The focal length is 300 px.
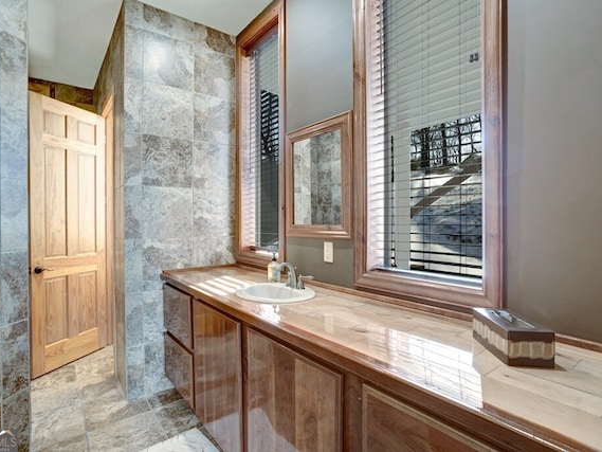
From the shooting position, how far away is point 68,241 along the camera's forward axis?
2.76 meters

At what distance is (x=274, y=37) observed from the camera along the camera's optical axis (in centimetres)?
240

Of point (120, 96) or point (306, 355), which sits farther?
point (120, 96)

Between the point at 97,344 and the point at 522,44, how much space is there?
156 inches

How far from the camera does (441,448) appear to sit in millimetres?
707

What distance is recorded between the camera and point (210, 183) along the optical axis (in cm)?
255

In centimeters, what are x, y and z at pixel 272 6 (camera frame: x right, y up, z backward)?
(-22, 162, -223)

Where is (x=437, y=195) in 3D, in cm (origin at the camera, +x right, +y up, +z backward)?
(62, 14, -142)

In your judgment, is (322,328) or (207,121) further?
(207,121)

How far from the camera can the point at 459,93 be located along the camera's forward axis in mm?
1336

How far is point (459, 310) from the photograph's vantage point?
3.99ft

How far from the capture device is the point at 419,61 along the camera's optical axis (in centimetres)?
145

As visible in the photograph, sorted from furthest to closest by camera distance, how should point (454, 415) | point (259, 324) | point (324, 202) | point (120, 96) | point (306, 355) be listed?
1. point (120, 96)
2. point (324, 202)
3. point (259, 324)
4. point (306, 355)
5. point (454, 415)

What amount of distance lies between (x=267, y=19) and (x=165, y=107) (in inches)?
40.1

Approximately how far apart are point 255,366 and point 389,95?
1.44 m

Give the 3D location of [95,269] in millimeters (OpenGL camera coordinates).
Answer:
(-2103, -443, -3011)

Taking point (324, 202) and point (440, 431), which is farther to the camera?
point (324, 202)

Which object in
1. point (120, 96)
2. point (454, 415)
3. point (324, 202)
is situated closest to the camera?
point (454, 415)

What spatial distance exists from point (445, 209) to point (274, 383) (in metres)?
1.05

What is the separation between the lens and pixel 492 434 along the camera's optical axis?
0.61 metres

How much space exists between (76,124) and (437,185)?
326 cm

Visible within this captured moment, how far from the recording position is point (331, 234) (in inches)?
68.1

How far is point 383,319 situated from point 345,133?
3.18ft
